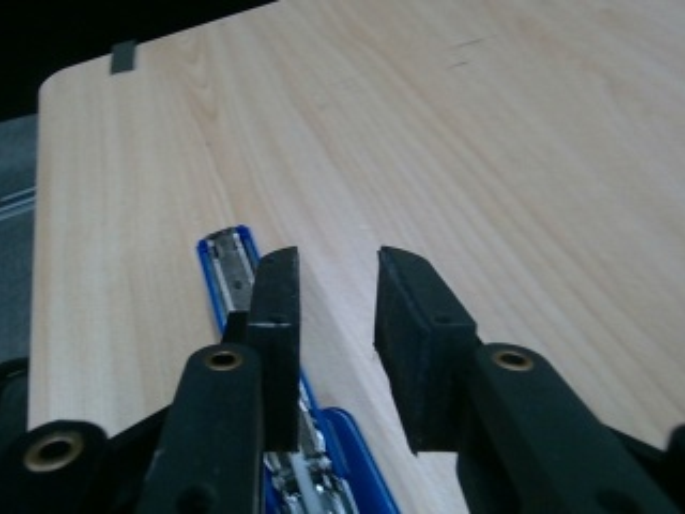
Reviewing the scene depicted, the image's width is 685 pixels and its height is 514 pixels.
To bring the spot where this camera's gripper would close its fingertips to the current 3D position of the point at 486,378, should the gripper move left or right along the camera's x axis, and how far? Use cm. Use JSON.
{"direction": "right", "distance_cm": 2.2}

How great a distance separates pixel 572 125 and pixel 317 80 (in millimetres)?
167

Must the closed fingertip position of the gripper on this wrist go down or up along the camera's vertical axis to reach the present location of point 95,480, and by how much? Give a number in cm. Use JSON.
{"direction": "down", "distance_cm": 1.9}

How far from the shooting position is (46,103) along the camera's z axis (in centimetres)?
34.7

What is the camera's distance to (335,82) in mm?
330

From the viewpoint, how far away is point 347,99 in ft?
1.036

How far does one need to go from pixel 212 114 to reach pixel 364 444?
24.5 centimetres

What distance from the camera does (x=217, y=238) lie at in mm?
198

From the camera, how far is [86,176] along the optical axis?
0.956 ft

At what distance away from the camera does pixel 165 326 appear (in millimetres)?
220

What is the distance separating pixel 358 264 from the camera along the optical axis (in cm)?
23.4

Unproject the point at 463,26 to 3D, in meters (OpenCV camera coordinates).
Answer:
(0.090, -0.173, 0.357)

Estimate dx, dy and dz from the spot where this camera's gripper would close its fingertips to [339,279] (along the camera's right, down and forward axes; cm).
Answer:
(0.0, 0.5, 11.7)

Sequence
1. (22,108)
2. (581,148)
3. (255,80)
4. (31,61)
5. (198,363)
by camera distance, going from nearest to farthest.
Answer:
(198,363), (581,148), (255,80), (31,61), (22,108)

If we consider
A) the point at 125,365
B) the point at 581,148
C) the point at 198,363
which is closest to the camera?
the point at 198,363

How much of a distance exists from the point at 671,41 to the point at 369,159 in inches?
8.49

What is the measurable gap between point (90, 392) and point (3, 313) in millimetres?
1035

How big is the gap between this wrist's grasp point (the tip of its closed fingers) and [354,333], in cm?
10.3

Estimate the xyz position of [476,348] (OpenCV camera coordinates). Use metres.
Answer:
(0.021, 0.014, 0.076)

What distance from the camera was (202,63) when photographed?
36.2cm

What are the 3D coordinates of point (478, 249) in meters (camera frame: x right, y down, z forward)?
(0.066, -0.004, 0.234)

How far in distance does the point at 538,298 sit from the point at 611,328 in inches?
1.17

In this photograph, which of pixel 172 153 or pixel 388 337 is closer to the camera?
pixel 388 337

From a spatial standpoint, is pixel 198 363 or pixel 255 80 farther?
pixel 255 80

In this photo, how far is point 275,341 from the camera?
0.074m

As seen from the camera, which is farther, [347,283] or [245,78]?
[245,78]

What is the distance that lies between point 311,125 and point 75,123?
0.591 feet
